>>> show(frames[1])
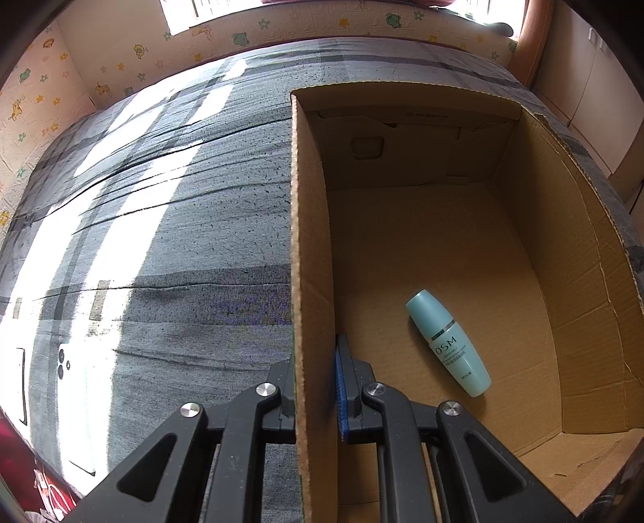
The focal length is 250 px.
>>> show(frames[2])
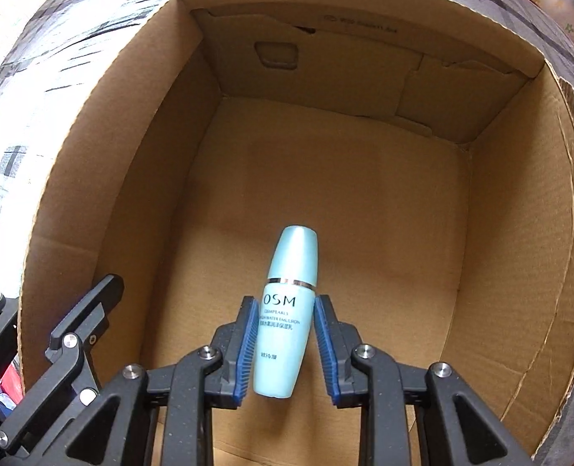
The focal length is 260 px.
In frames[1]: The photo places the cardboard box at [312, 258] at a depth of 10.0 cm.
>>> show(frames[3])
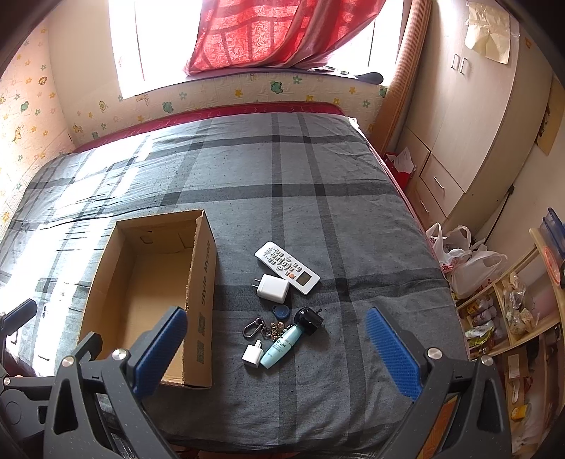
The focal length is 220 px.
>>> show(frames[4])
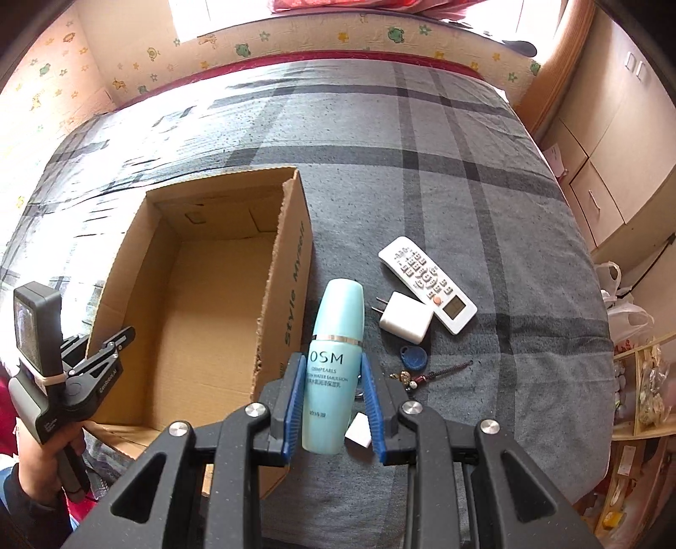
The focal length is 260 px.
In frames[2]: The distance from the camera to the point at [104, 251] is 10.9 cm.
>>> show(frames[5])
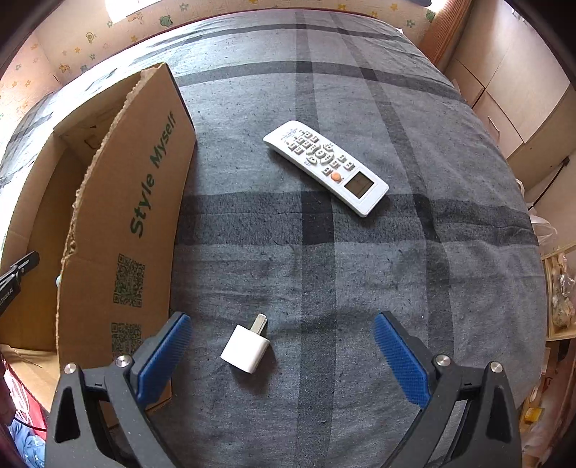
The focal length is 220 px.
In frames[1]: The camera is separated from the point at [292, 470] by 13.7 cm.
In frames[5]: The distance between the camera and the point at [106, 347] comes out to 8.8 cm.
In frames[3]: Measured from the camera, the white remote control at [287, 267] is 41.9 cm away.
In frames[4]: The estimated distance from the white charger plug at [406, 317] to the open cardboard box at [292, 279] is 12.6 cm.
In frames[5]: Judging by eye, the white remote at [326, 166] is 19.8 cm from the camera.
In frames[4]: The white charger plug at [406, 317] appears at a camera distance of 27.0 cm.
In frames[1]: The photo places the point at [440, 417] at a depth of 6.2 cm.
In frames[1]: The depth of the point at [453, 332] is 14.4 cm.
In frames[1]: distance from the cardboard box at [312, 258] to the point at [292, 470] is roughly 15.0 cm
